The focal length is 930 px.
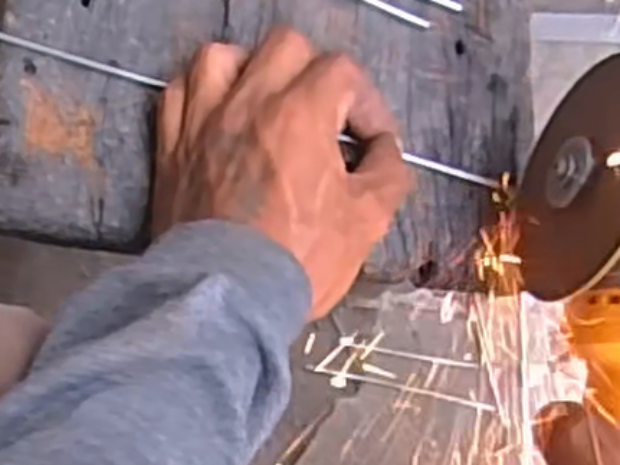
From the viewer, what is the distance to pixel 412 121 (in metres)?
0.44

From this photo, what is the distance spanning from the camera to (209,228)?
1.109ft

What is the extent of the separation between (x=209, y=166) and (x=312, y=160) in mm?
39

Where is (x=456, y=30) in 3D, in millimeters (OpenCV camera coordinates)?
(67, -96, 460)

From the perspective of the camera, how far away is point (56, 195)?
0.39 metres

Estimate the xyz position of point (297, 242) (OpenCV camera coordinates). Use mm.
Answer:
(-6, 3, 342)

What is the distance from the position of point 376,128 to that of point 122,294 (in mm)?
151

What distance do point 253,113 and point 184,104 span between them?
0.04 metres

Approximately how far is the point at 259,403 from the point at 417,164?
0.519ft

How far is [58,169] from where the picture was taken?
1.285 feet

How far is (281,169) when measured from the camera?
13.67 inches

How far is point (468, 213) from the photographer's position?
437 millimetres

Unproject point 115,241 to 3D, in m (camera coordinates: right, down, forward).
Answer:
(-0.083, 0.004, 0.394)

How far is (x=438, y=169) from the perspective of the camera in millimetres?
437

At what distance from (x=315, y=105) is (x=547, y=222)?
0.355ft

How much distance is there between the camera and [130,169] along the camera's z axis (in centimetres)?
40.0

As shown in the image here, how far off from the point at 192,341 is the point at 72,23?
0.19 m

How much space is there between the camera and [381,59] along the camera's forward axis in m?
0.45
